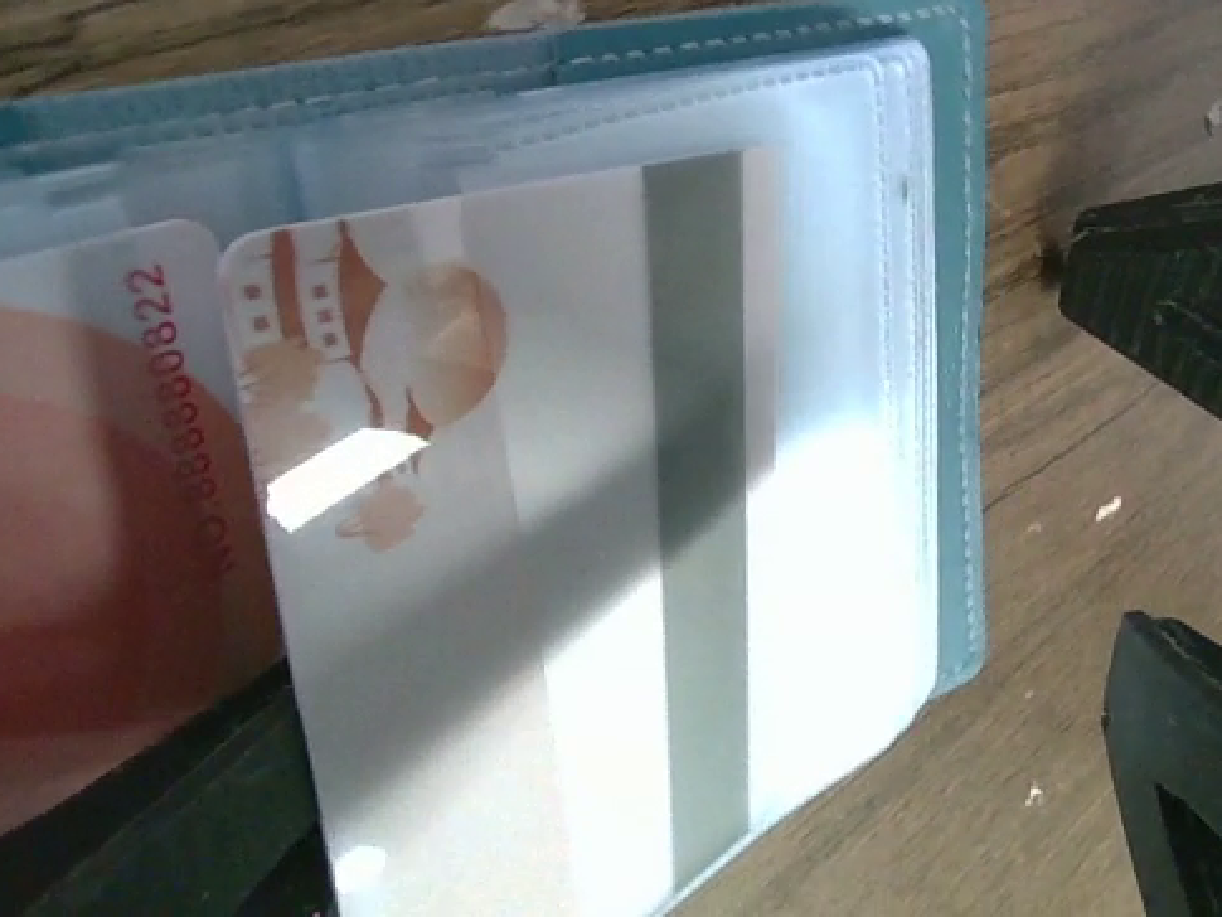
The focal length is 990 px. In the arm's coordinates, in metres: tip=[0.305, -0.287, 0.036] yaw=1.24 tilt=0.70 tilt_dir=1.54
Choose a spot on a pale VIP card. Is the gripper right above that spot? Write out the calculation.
Pale VIP card: at (512, 389)
Where the gripper would land: (694, 637)
Offset right in the image ≈ -0.019 m
Offset up in the image ≈ 0.031 m
Image right, in the arm's axes = (cos(yaw), sin(yaw)) = (cos(1.24), sin(1.24)) = (0.325, 0.946)
Image up, in the arm's axes = (-sin(yaw), cos(yaw)) = (-0.946, 0.325)
Move = offset right × image right + offset up × image up = -0.019 × (0.325, 0.946) + 0.031 × (-0.946, 0.325) = (-0.036, -0.008) m
New position = tip + move = (0.305, -0.287) + (-0.036, -0.008) = (0.269, -0.295) m
Distance to move = √((-0.036)² + (-0.008)²) = 0.037 m
Lined up (within 0.02 m)? 0.037 ≥ 0.02, so no
